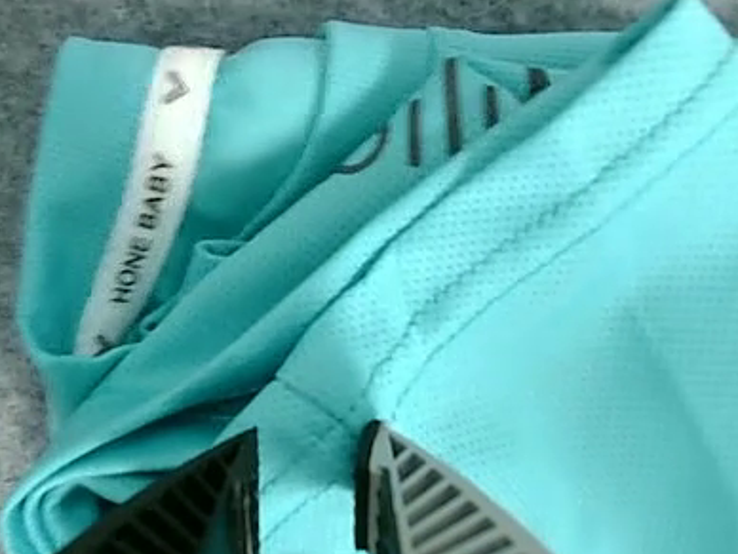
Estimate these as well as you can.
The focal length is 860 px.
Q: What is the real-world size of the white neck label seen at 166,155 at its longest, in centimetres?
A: Probably 5.2 centimetres.
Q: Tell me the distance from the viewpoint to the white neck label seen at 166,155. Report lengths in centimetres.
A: Around 13.5 centimetres.
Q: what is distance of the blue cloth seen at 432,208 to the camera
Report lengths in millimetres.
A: About 126 millimetres from the camera.
